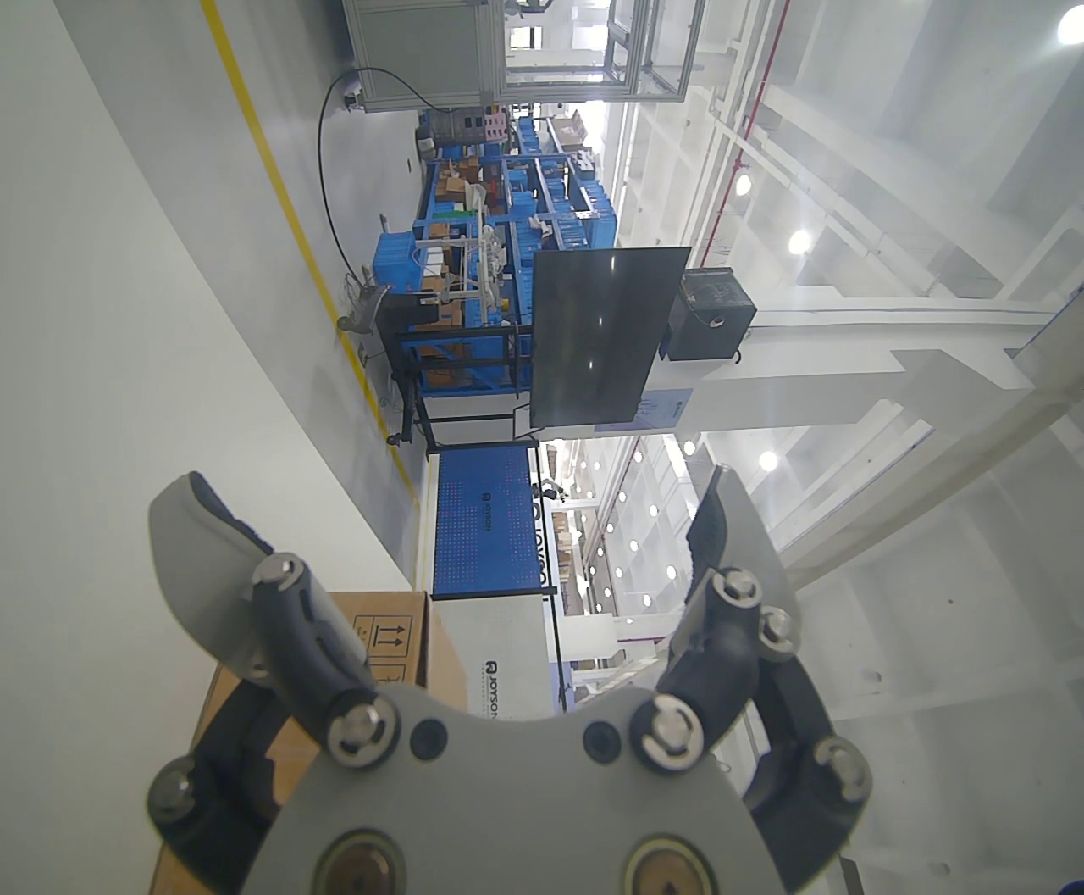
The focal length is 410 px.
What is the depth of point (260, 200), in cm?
143.4
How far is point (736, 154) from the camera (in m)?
4.485
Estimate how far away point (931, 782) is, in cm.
348.6
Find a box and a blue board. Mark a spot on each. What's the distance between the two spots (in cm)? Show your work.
Box: pixel (400, 629), depth ≈ 30.6 cm
Blue board: pixel (483, 551), depth ≈ 345.2 cm
Difference across the image ≈ 71.5 cm
Depth difference = 345.2 - 30.6 = 314.6 cm
Straight-line distance = √(difference across the image² + depth difference²) = √(71.5² + 314.6²) = 322.6 cm
